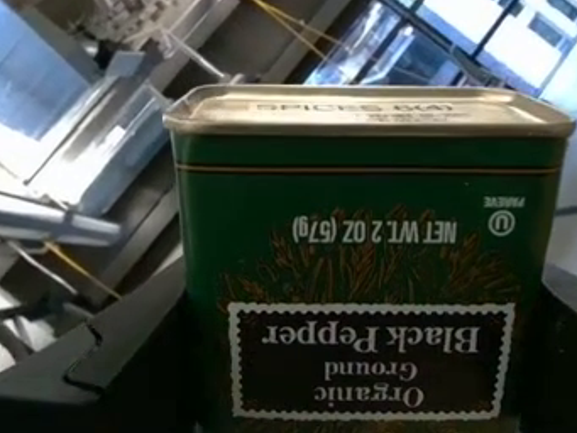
Roughly how far is pixel (247, 32) from pixel (469, 298) in the actual scene?
a: 2.27 metres
b: 4.42 metres
c: 8.60 metres
d: 1.17 metres
Answer: b: 4.42 metres
Camera distance of pixel (469, 298)?
a: 0.04 metres
b: 0.08 metres
Answer: b: 0.08 metres
Which one's nearer, pixel (32, 232) or pixel (151, 186)?
a: pixel (151, 186)
b: pixel (32, 232)
Answer: b: pixel (32, 232)
Give the 3D distance separating pixel (356, 54) and pixel (32, 232).
a: 1.43 metres
b: 0.37 metres
c: 2.80 metres
d: 0.73 metres
Answer: c: 2.80 metres
How far off is pixel (158, 215) from whoever took this picture?
a: 2.49 metres
b: 4.25 metres
c: 1.45 metres
Answer: b: 4.25 metres
